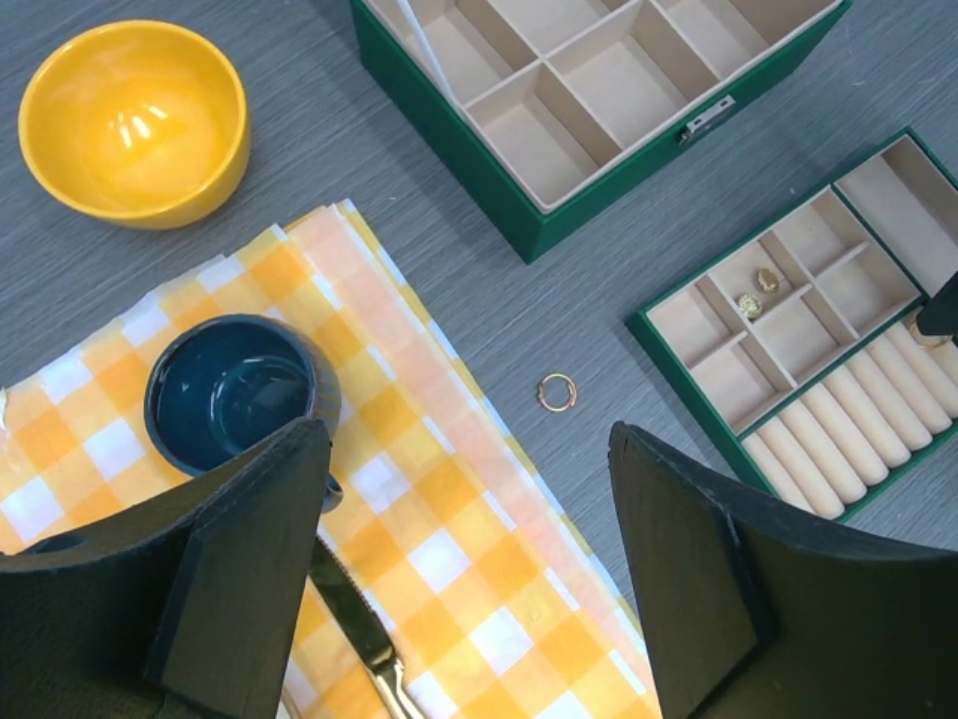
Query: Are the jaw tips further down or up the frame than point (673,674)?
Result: Up
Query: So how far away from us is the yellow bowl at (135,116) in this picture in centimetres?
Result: Approximately 32.8cm
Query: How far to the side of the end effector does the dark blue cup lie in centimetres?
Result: 12.9cm left
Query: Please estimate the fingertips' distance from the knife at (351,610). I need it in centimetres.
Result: Approximately 19.9cm
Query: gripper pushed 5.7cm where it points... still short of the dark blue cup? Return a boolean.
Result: True
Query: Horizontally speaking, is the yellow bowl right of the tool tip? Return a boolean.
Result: False
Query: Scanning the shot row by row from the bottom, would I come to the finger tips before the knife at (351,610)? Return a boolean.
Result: False
